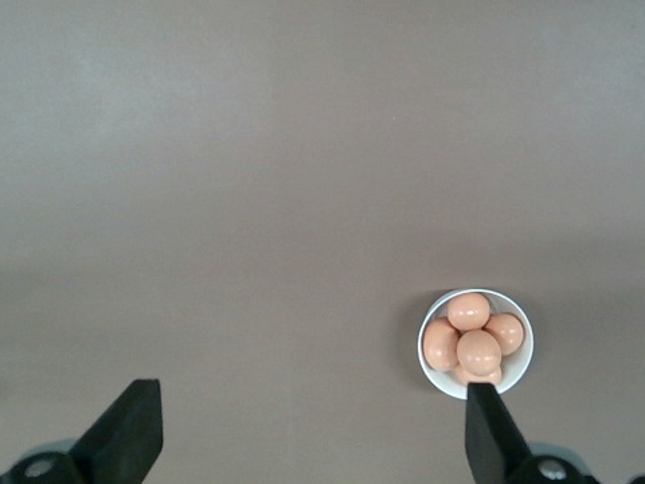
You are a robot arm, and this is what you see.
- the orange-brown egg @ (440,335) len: 5 cm
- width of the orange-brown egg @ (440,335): 3 cm
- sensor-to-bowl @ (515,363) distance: 54 cm
